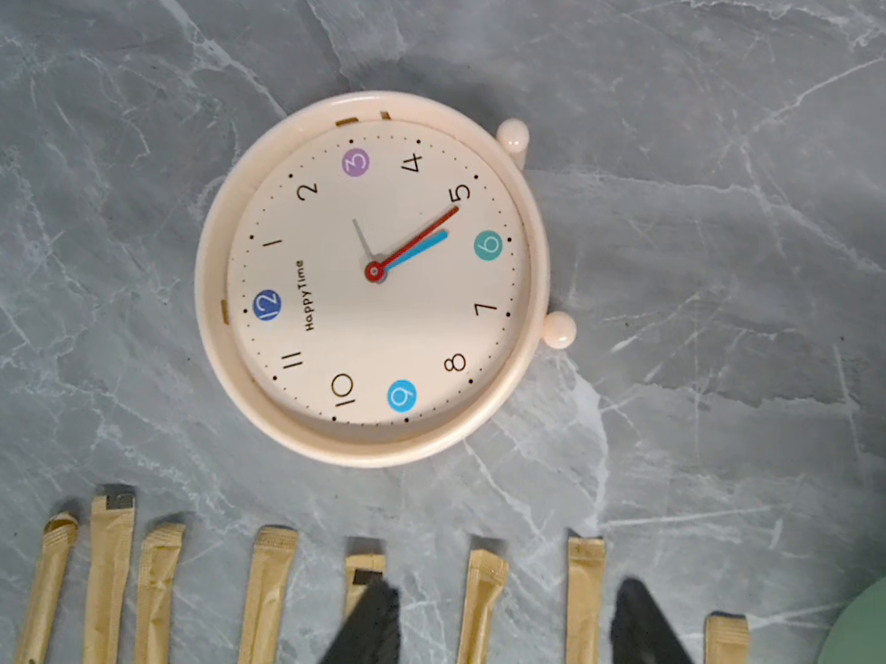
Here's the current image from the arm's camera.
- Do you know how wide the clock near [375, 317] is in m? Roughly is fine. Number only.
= 0.12
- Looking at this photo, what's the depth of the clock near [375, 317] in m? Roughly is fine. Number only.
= 0.22
